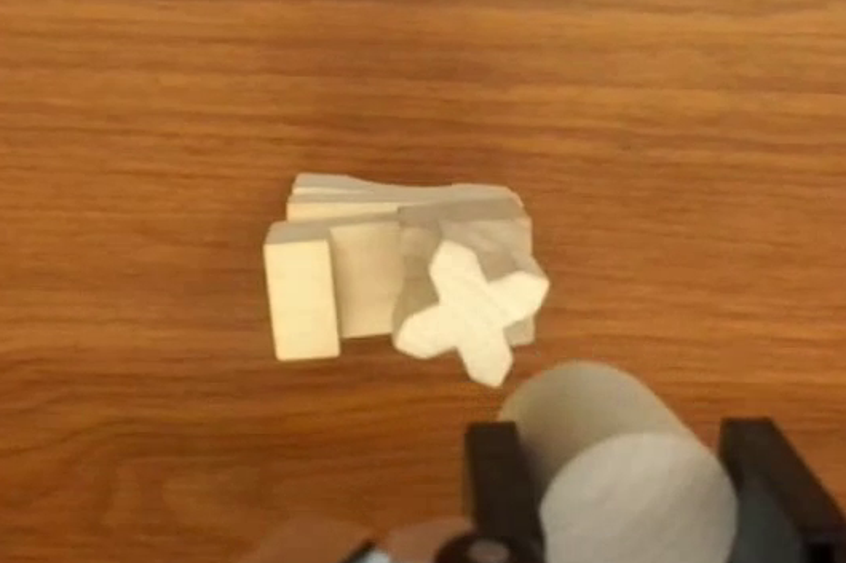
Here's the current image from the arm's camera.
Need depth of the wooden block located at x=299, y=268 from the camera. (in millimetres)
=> 272 mm
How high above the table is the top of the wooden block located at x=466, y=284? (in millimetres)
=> 119 mm
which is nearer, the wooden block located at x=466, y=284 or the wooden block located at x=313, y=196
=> the wooden block located at x=466, y=284
